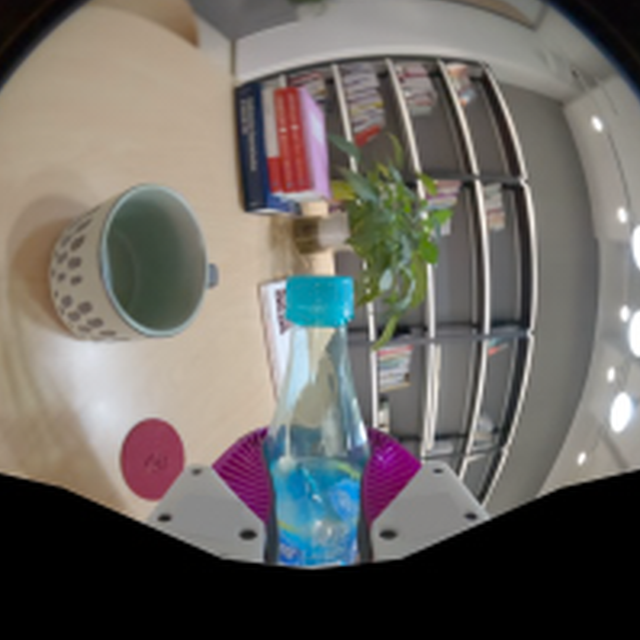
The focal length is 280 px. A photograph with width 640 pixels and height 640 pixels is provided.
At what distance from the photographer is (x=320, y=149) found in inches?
18.01

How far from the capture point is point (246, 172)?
1.326 ft

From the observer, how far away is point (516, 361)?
195.9 centimetres

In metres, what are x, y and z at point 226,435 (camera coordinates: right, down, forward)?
(-0.126, 0.158, 0.345)

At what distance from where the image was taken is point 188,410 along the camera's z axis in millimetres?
279

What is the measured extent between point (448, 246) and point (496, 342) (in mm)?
831

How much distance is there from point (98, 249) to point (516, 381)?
8.630ft

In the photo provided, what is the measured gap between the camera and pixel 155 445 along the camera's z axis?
0.725 ft

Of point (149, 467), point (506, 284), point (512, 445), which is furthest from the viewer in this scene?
point (512, 445)

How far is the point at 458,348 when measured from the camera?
2072 millimetres

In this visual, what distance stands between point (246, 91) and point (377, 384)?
6.476ft

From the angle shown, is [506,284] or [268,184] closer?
[268,184]

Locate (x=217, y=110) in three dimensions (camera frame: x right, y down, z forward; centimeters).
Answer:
(-15.7, -32.2, 32.0)

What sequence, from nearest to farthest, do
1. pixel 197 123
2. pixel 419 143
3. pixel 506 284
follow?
1. pixel 197 123
2. pixel 419 143
3. pixel 506 284

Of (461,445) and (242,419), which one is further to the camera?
(461,445)

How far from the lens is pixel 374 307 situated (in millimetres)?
2156

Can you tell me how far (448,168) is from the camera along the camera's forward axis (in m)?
1.732

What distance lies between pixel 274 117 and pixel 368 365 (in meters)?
2.093

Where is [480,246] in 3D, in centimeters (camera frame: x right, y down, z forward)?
(111.4, -50.3, 166.4)

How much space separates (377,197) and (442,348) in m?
1.842

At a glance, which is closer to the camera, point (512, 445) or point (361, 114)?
point (361, 114)

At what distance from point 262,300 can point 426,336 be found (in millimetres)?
1634

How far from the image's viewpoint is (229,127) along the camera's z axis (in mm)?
362
